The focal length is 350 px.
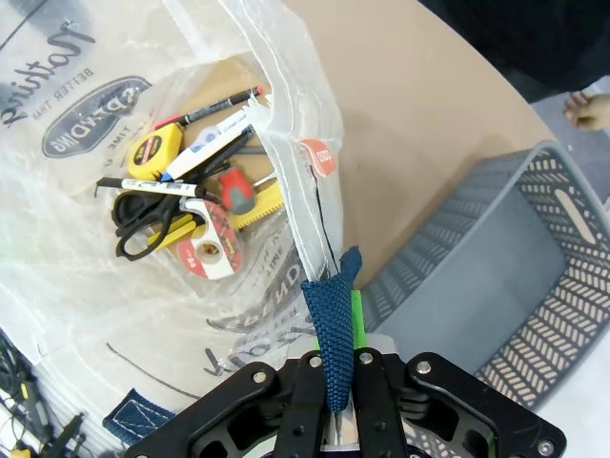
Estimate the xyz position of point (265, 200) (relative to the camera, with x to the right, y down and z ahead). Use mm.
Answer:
(-42, -33, 321)

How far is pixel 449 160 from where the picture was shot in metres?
0.355

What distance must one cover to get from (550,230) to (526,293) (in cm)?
8.6

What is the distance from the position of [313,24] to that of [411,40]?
112 millimetres

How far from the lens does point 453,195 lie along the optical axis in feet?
1.132

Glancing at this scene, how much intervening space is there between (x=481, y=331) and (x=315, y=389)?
36.7 cm

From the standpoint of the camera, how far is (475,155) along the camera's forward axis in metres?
0.354

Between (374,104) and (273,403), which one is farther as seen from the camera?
(374,104)

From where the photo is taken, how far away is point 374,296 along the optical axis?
0.323 metres

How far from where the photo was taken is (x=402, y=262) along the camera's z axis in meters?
0.325

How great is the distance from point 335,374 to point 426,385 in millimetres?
26

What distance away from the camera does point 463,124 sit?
0.350m

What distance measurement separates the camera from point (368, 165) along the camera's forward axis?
0.356m

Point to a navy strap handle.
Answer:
(332, 287)

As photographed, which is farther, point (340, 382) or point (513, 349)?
point (513, 349)

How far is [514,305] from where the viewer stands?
0.379m

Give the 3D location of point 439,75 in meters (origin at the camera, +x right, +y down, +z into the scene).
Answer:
(0.146, -0.180, 0.343)
